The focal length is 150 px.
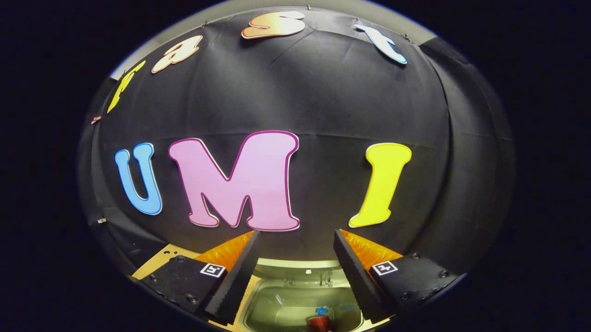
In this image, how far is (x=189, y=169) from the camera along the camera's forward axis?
31.5cm

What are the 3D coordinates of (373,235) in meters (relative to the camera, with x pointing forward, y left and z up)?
(0.420, -0.272, -0.257)

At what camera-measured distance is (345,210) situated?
0.375 metres

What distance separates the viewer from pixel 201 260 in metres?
0.071

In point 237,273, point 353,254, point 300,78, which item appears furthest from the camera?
point 300,78

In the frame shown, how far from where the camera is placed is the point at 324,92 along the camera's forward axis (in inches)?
11.29

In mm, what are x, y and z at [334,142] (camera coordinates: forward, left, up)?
(318, -86, 71)

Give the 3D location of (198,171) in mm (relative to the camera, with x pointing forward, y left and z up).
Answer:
(319, 247, -4)

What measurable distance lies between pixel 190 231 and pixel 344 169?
1.832ft

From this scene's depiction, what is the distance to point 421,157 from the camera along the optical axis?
13.20 inches

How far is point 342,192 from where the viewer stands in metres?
0.357

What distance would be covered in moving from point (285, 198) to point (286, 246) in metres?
0.208

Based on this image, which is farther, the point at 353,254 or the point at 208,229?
the point at 208,229

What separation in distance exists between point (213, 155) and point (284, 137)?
0.577ft

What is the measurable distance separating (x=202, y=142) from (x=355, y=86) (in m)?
0.400

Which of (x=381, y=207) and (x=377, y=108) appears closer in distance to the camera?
(x=377, y=108)

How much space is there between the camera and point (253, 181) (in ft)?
1.100

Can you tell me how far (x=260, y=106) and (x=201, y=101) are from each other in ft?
0.530

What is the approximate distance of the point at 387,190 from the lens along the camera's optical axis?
0.361m

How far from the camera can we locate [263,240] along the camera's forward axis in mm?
403

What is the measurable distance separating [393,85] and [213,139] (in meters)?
0.500

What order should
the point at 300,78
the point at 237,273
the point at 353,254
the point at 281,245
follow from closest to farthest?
1. the point at 237,273
2. the point at 353,254
3. the point at 300,78
4. the point at 281,245

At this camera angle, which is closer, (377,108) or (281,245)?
(377,108)
